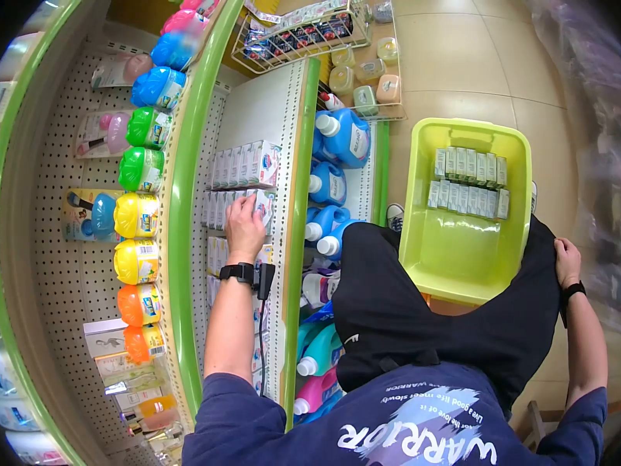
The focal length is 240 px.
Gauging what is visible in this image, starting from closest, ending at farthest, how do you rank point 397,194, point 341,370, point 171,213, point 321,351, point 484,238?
point 171,213, point 341,370, point 321,351, point 484,238, point 397,194

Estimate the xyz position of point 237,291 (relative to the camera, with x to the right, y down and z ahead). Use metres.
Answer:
(-0.124, 0.098, 0.383)

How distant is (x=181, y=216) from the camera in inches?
11.37

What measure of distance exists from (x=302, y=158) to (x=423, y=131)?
38.8cm

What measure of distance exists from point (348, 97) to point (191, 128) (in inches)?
29.29

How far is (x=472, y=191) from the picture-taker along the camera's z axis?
0.69m

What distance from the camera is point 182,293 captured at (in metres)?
0.29

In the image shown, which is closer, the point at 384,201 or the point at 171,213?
the point at 171,213

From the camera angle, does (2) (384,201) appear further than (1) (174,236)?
Yes

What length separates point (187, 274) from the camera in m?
0.29

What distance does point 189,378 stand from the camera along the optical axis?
0.30 meters

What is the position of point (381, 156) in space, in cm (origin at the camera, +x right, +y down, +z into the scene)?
(26.3, -28.7, 83.0)

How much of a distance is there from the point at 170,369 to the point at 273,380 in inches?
12.54

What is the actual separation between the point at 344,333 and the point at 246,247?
0.25m

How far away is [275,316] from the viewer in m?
0.54

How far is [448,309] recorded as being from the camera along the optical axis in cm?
54.4

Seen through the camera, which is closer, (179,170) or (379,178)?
(179,170)

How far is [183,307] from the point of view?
29.1 centimetres

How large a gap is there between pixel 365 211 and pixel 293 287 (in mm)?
431

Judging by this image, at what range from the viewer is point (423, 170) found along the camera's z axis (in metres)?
0.77

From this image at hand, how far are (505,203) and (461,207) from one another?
0.17 metres

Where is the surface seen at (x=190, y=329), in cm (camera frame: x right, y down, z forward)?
(-17.6, 13.8, 29.6)

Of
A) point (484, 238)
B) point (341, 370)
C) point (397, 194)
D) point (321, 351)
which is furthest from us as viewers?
point (397, 194)
